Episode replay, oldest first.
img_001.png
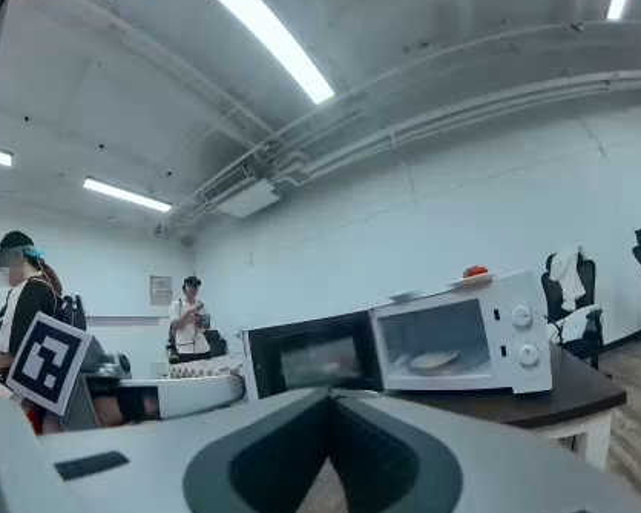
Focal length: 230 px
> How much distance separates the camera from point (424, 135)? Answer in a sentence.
The camera is separated from point (424, 135) by 7.5 feet.
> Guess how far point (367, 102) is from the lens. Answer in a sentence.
The depth of point (367, 102) is 7.9 feet.
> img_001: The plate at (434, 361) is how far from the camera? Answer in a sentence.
Seen from the camera, the plate at (434, 361) lies at a depth of 1.8 feet.
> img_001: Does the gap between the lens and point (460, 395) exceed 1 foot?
Yes.
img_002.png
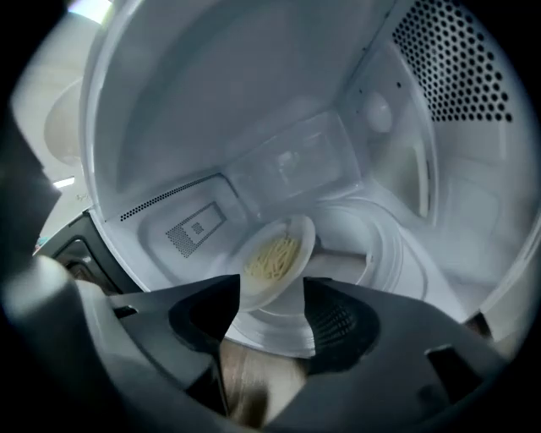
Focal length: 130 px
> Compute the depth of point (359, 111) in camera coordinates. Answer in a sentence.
From where the picture was taken, point (359, 111) is about 0.3 feet away.
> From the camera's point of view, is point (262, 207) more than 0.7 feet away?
Yes.
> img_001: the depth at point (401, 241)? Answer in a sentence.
The estimated depth of point (401, 241) from the camera is 8.2 feet.
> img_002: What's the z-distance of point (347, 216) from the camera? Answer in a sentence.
Measured from the camera, point (347, 216) is 0.6 feet away.
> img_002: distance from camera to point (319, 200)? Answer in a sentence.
Point (319, 200) appears at a camera distance of 0.9 feet.
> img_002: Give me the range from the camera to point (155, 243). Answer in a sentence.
Point (155, 243) is at a depth of 0.4 feet.
